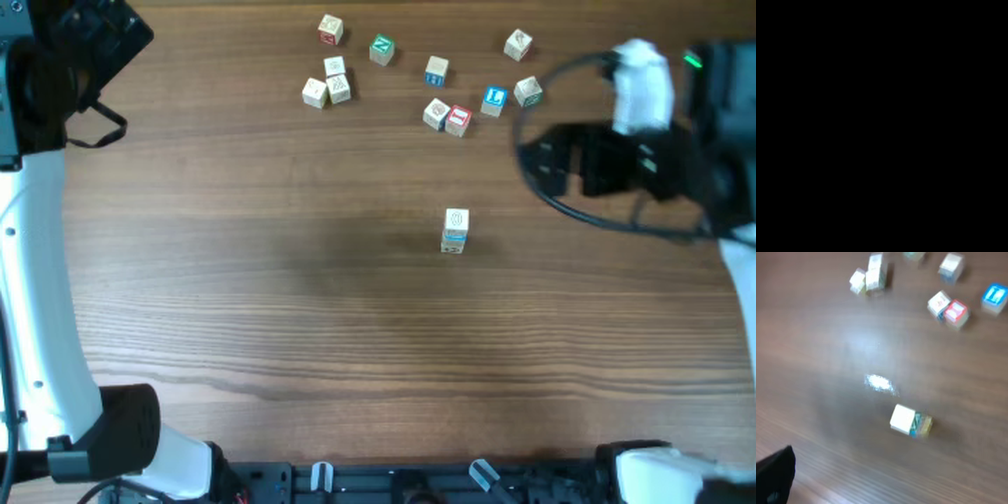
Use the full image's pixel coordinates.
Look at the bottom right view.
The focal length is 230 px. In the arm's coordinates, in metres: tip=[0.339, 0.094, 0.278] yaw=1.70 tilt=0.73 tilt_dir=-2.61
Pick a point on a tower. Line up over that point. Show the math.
Tower: at (910, 422)
Where the gripper would land: (965, 439)
Gap right in the image ≈ -0.063 m
Gap up in the image ≈ 0.023 m
Image right, in the arm's axes = (cos(yaw), sin(yaw)) = (cos(1.70), sin(1.70)) = (-0.129, 0.992)
Image up, in the arm's axes = (-sin(yaw), cos(yaw)) = (-0.992, -0.129)
Move = gap right * image right + gap up * image up = -0.063 * (-0.129, 0.992) + 0.023 * (-0.992, -0.129) = (-0.015, -0.065) m
Goal = tip + move = (0.339, 0.094) + (-0.015, -0.065) = (0.324, 0.029) m
Length of the move = sqrt((-0.015)^2 + (-0.065)^2) = 0.067 m
Lined up to begin with (within 0.02 m)? 0.067 >= 0.02, so no
